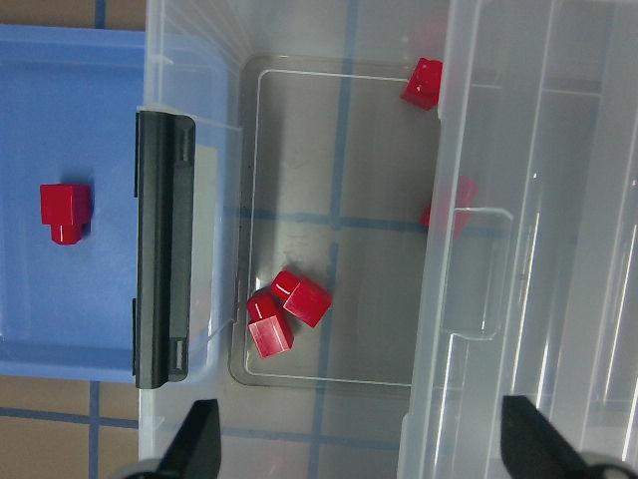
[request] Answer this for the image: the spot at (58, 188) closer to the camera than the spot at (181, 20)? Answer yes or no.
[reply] No.
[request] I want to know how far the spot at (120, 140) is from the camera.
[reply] 0.458 m, roughly.
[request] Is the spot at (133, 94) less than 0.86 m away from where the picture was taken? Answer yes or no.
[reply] Yes.
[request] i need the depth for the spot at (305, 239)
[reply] Depth: 0.468 m.
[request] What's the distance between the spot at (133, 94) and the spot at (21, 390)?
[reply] Close to 0.340 m.
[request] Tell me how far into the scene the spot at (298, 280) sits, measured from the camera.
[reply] The spot at (298, 280) sits about 0.447 m away.
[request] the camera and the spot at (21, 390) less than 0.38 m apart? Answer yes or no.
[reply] No.
